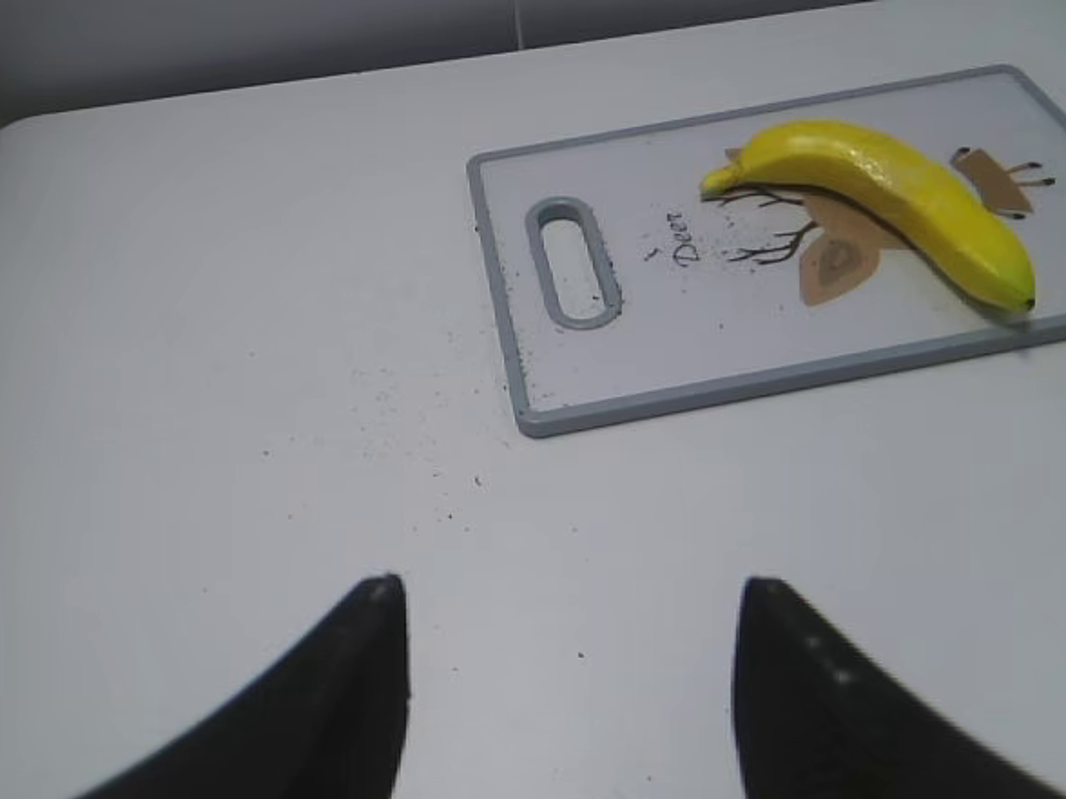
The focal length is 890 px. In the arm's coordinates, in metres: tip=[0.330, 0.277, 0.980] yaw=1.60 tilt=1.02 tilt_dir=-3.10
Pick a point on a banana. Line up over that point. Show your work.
Banana: pixel (894, 198)
Going straight down, the gripper lands: below the image
Error right in the image: about 0.173 m
Error up in the image: about 0.334 m
Image right, in the arm's axes = (cos(yaw), sin(yaw)) = (cos(1.60), sin(1.60)) = (-0.029, 1.000)
Image up, in the arm's axes = (-sin(yaw), cos(yaw)) = (-1.000, -0.029)
Move = error right * image right + error up * image up = 0.173 * (-0.029, 1.000) + 0.334 * (-1.000, -0.029) = (-0.339, 0.163) m
New position = tip + move = (0.330, 0.277) + (-0.339, 0.163) = (-0.009, 0.440) m
Length of the move = sqrt((-0.339)^2 + 0.163^2) = 0.376 m
Already lined up (within 0.02 m)? 0.376 >= 0.02, so no
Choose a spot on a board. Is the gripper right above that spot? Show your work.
Board: pixel (512, 343)
Going straight down, the gripper lands: below the image
Error right in the image: about -0.030 m
Error up in the image: about 0.263 m
Image right, in the arm's axes = (cos(yaw), sin(yaw)) = (cos(1.60), sin(1.60)) = (-0.029, 1.000)
Image up, in the arm's axes = (-sin(yaw), cos(yaw)) = (-1.000, -0.029)
Move = error right * image right + error up * image up = -0.030 * (-0.029, 1.000) + 0.263 * (-1.000, -0.029) = (-0.262, -0.038) m
New position = tip + move = (0.330, 0.277) + (-0.262, -0.038) = (0.068, 0.239) m
Length of the move = sqrt((-0.262)^2 + (-0.038)^2) = 0.265 m
Lined up (within 0.02 m)? 0.265 >= 0.02, so no
